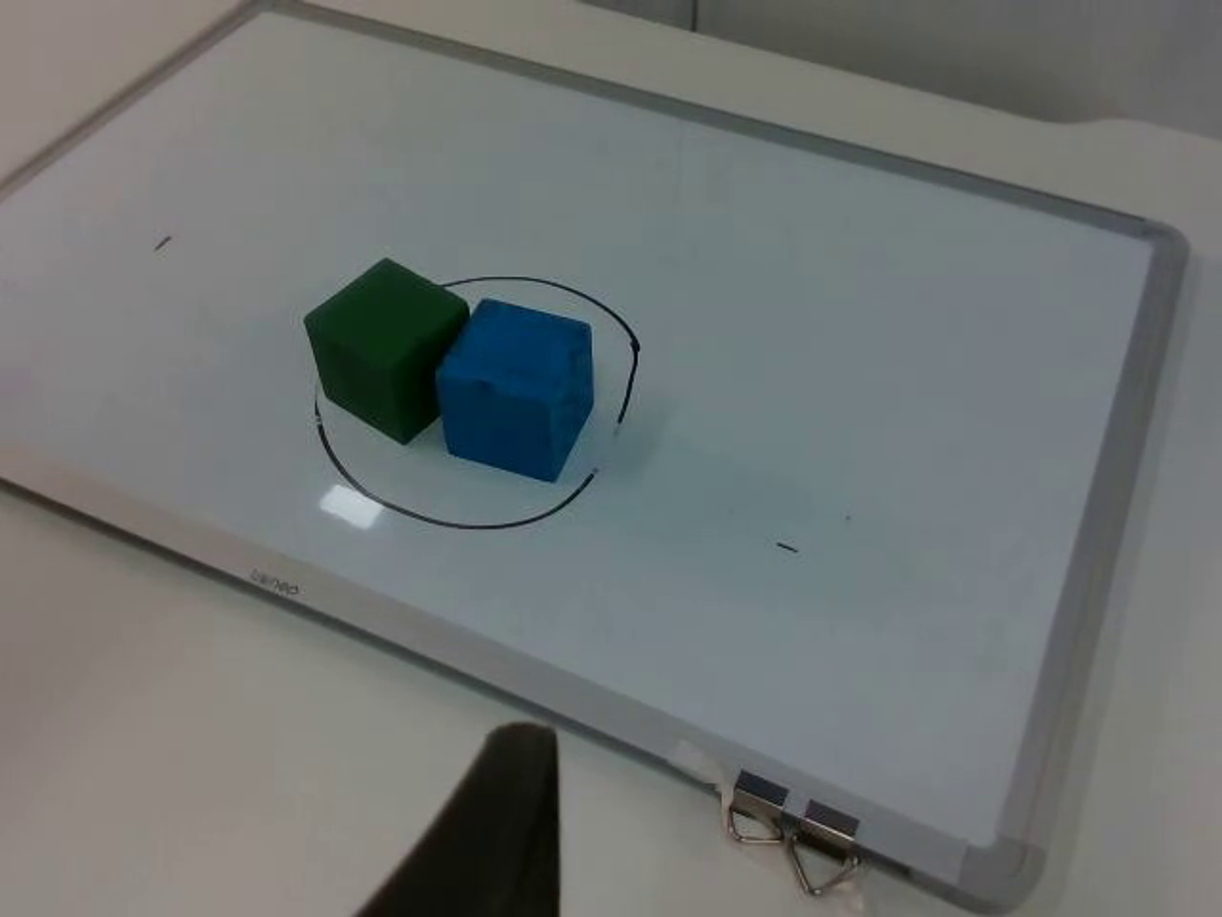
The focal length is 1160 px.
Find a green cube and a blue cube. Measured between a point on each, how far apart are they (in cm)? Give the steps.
Green cube: at (384, 333), depth ~ 48.0 cm
Blue cube: at (516, 377), depth ~ 45.8 cm
Difference across the image ~ 5.9 cm
Depth difference = 48.0 - 45.8 = 2.2 cm
Total distance = sqrt(difference across the image**2 + depth difference**2) = sqrt(5.9**2 + 2.2**2) = 6.3 cm
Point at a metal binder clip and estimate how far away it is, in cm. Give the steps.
Pixel: (825, 830)
Edges: (789, 858), (853, 834)
Span in pixels = sqrt((853 - 789)**2 + (858 - 834)**2) = 68 px
Actual span ~ 2.3 cm
Depth = focal length * actual span / span in pixels = 1160 * 2.3 / 68 = 39.2 cm
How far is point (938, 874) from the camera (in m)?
0.382
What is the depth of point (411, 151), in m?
0.649
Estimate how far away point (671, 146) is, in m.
0.651
